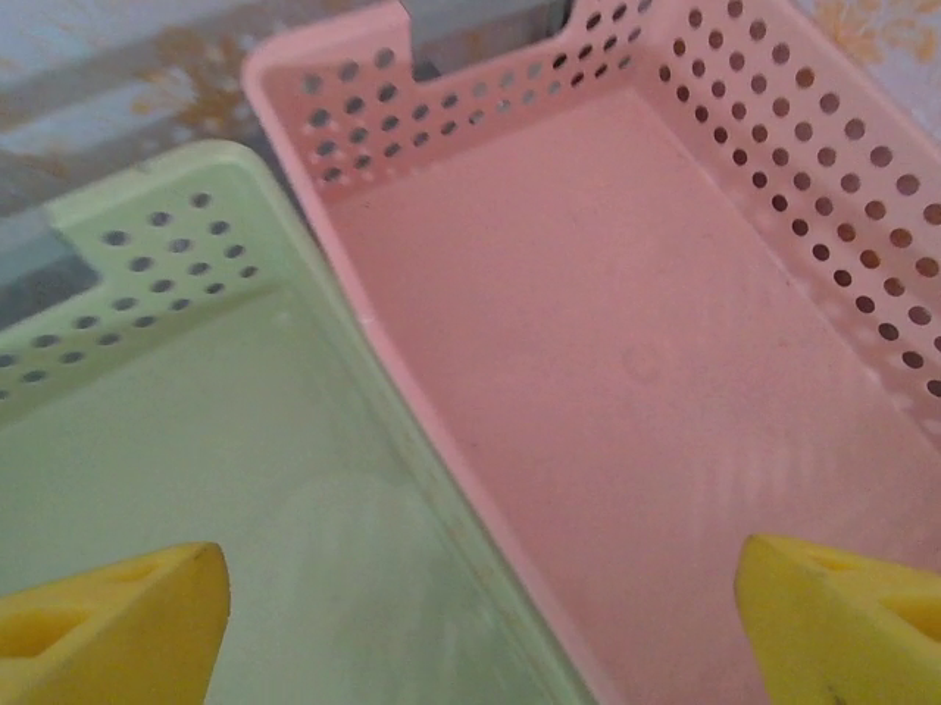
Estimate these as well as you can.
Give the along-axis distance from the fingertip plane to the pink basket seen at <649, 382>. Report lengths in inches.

5.9in ahead.

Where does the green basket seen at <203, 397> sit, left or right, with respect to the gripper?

My answer: left.

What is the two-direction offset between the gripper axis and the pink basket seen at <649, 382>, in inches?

To center the pink basket seen at <649, 382> on the tool axis, the gripper moves 2.9in to the right and 2.0in down.

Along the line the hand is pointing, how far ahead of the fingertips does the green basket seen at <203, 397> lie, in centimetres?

Roughly 13.5cm.

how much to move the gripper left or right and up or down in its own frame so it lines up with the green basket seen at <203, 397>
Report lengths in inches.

It's 4.5in to the left and 1.9in down in the gripper's frame.

